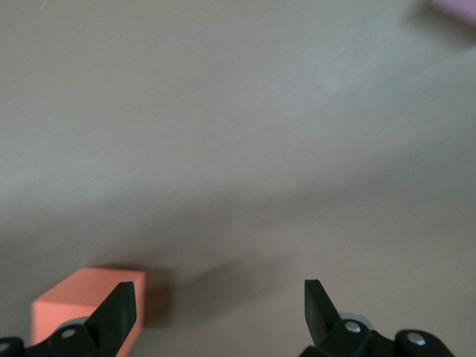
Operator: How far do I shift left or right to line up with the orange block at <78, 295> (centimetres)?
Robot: 11.4 cm to the left or so.
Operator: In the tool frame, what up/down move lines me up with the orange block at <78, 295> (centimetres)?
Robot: Go 3.7 cm down.
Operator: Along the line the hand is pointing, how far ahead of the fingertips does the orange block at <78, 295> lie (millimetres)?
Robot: 54 mm or so.
